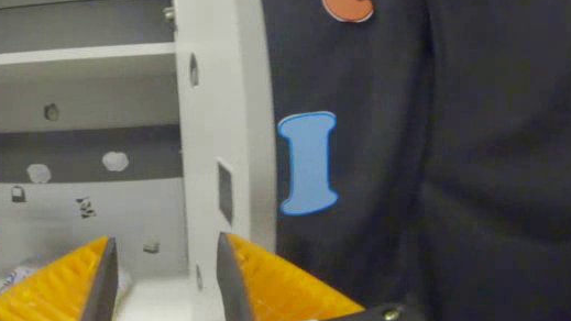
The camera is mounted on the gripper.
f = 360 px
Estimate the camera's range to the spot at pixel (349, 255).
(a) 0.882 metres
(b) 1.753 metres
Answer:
a
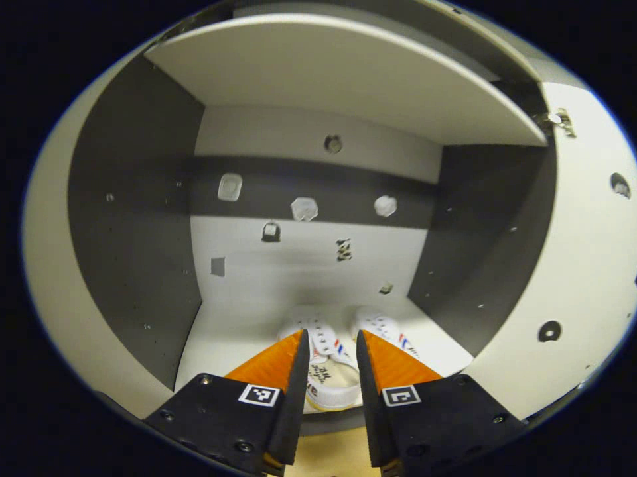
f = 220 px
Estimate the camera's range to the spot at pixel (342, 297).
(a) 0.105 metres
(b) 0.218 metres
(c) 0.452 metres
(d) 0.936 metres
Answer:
c
